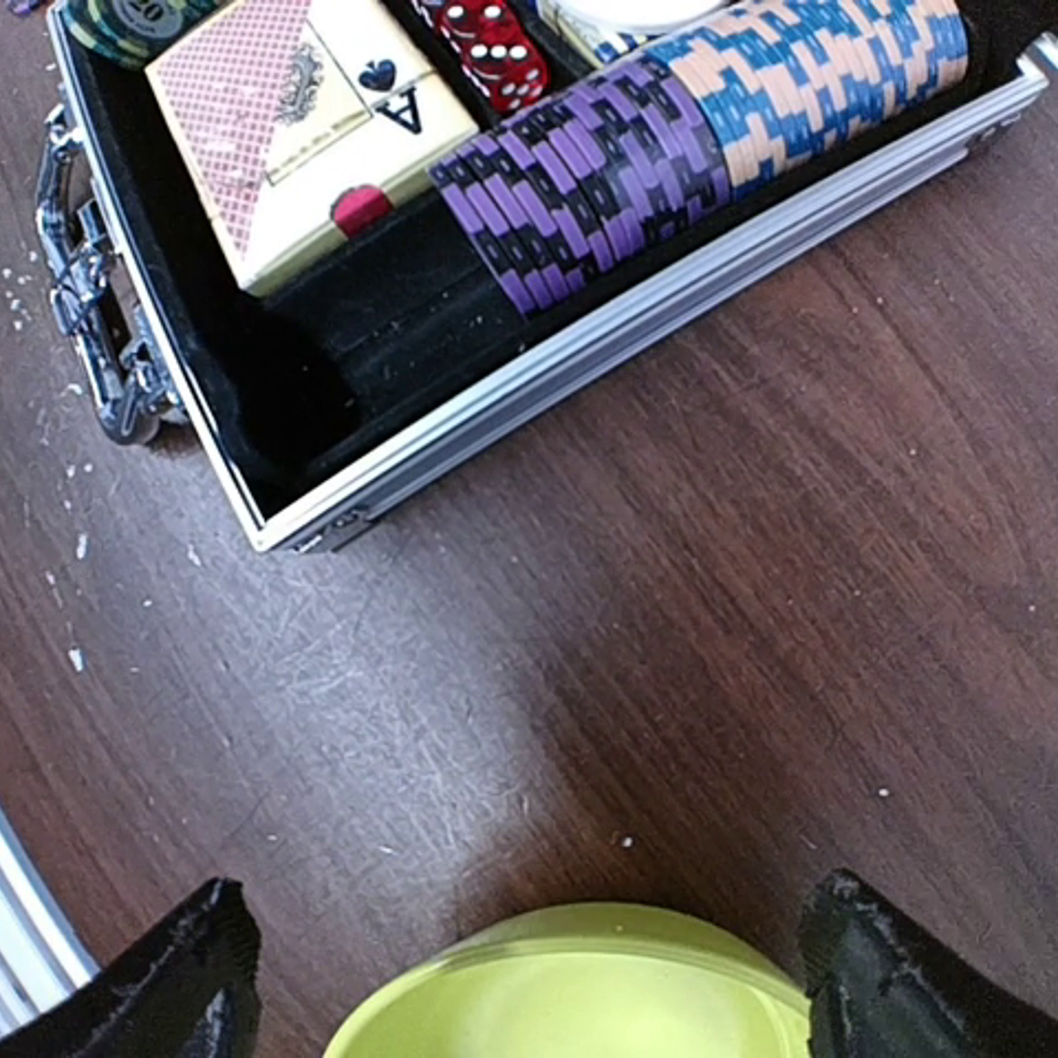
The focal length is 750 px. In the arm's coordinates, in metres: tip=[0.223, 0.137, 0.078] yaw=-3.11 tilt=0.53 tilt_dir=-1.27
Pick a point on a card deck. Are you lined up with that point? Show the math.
Card deck: at (320, 133)
Going straight down, the gripper lands at: (578, 794)
Offset right in the image ≈ -0.051 m
Offset up in the image ≈ 0.152 m
Image right, in the arm's axes = (cos(yaw), sin(yaw)) = (cos(-3.11), sin(-3.11)) = (-1.000, -0.032)
Image up, in the arm's axes = (-sin(yaw), cos(yaw)) = (0.032, -1.000)
Move = offset right × image right + offset up × image up = -0.051 × (-1.000, -0.032) + 0.152 × (0.032, -1.000) = (0.056, -0.150) m
Target = tip + move = (0.223, 0.137) + (0.056, -0.150) = (0.279, -0.013) m
Distance to move = √(0.056² + (-0.150)²) = 0.160 m
Lined up (within 0.02 m)? 0.160 ≥ 0.02, so no
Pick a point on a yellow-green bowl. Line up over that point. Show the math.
Yellow-green bowl: at (574, 995)
Going straight down, the gripper lands at: (578, 794)
Offset right in the image ≈ -0.001 m
Offset up in the image ≈ -0.053 m
Image right, in the arm's axes = (cos(yaw), sin(yaw)) = (cos(-3.11), sin(-3.11)) = (-1.000, -0.032)
Image up, in the arm's axes = (-sin(yaw), cos(yaw)) = (0.032, -1.000)
Move = offset right × image right + offset up × image up = -0.001 × (-1.000, -0.032) + (-0.053) × (0.032, -1.000) = (-0.001, 0.053) m
Target = tip + move = (0.223, 0.137) + (-0.001, 0.053) = (0.222, 0.190) m
Distance to move = √((-0.001)² + 0.053²) = 0.053 m
Lined up already (within 0.02 m)? 0.053 ≥ 0.02, so no
